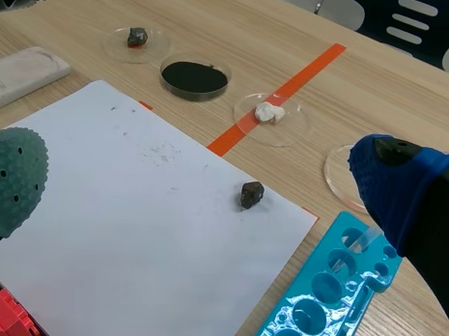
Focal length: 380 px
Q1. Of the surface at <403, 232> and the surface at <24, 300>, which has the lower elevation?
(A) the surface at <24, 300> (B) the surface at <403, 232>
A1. A

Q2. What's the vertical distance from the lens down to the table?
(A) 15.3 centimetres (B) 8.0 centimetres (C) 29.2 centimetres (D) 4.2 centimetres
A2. C

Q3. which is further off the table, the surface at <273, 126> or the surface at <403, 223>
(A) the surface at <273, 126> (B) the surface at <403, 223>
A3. B

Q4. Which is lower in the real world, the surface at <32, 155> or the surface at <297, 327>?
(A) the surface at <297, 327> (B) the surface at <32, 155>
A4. A

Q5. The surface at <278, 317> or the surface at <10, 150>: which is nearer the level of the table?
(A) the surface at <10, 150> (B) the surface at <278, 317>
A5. B

